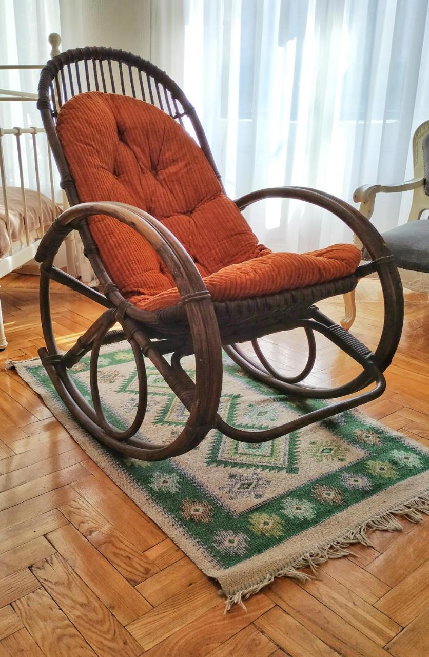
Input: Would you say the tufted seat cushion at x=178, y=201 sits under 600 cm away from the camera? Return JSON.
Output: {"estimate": true}
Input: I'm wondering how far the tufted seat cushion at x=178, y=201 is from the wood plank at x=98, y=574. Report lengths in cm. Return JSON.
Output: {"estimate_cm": 105}
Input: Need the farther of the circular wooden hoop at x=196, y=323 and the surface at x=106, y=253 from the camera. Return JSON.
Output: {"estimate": "surface at x=106, y=253"}
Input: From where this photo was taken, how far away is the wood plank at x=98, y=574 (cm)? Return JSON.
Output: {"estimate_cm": 171}
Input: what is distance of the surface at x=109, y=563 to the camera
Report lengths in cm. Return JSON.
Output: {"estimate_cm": 173}
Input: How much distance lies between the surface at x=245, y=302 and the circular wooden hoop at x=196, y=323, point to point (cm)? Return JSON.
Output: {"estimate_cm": 16}
